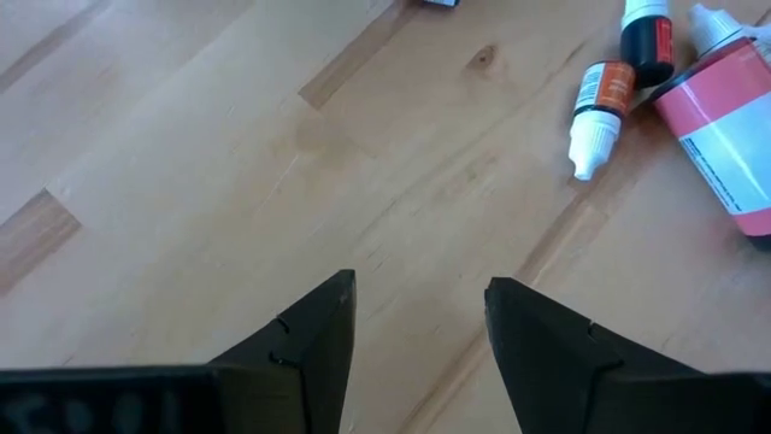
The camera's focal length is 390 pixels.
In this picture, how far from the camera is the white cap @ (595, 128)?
Depth: 15.0 cm.

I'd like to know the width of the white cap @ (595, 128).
Approximately 1.5 cm.

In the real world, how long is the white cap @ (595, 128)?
That's around 2.7 cm.

